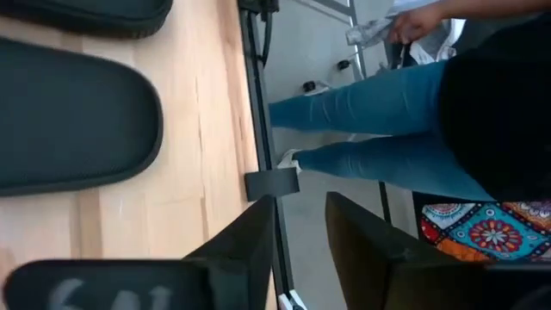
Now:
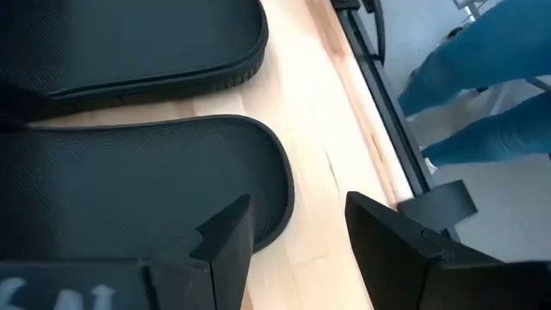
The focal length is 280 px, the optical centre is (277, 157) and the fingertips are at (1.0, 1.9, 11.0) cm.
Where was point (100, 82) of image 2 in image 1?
out of view
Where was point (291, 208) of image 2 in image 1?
[155, 154]
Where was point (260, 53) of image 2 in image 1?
[161, 18]
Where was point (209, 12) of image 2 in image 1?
out of view
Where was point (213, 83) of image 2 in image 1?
[107, 29]
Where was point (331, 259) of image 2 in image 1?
[182, 203]
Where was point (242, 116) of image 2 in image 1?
[131, 67]
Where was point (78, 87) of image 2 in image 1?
out of view
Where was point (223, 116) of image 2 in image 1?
[111, 61]
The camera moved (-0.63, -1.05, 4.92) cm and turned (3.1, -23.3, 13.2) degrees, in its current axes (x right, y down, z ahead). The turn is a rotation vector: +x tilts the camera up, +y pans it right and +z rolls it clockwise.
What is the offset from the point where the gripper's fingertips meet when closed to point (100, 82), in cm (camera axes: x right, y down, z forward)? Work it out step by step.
Match in image 1: out of view, so can't triangulate
Depth ≈ 16.8 cm
Right of the camera ≈ -10.8 cm
Down from the camera ≈ -4.6 cm
From the fingertips = (right, down, depth) - fingertips = (-10.8, -4.6, 16.8) - (1.0, 1.9, 11.0) = (-11.8, -6.5, 5.8) cm
Would the fingertips close on that exact spot? no
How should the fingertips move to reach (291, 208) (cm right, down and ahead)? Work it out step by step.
Match in image 1: (155, 154)
Lens distortion: small
With the camera's turn undone = (155, 154) rotated by (-3.1, 23.3, -13.2) degrees = (279, 182)
Disparity in y = 182 - 208 = -26 px
Pixels from centre = 182 - 157 = 25 px
Depth = (focal length × move down - pixels from centre × move ahead) / disparity = (280 × (-1.05) - 25 × 4.92) / (-26) = (-294 - 123) / (-26) = -417 / (-26) = 16.0 cm
Right of the camera = (x - centre x) × depth / focal length = (291 - 277) × 16.0 / 280 = 0.8 cm
Down from the camera = (y - centre y) × depth / focal length = (208 - 157) × 16.0 / 280 = 2.9 cm
From the fingertips = (right, down, depth) - fingertips = (0.8, 2.9, 16.0) - (1.0, 1.9, 11.0) = (-0.2, 1.0, 5.0) cm
Would the fingertips close on that exact spot? no
